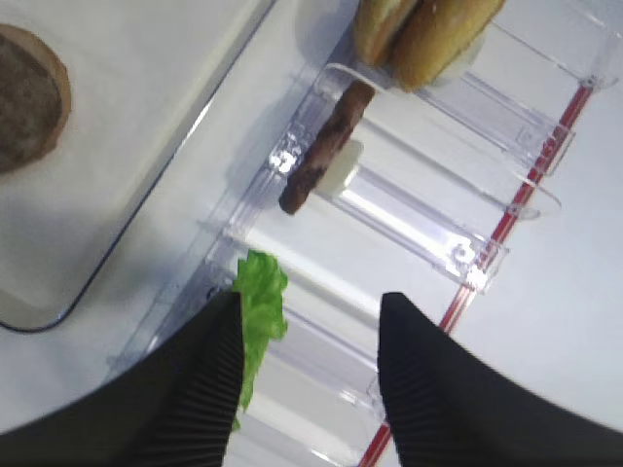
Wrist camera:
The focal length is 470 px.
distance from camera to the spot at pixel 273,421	32.8 cm
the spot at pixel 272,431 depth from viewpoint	32.8 cm
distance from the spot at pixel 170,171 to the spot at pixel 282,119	8.5 cm
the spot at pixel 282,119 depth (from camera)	33.5 cm
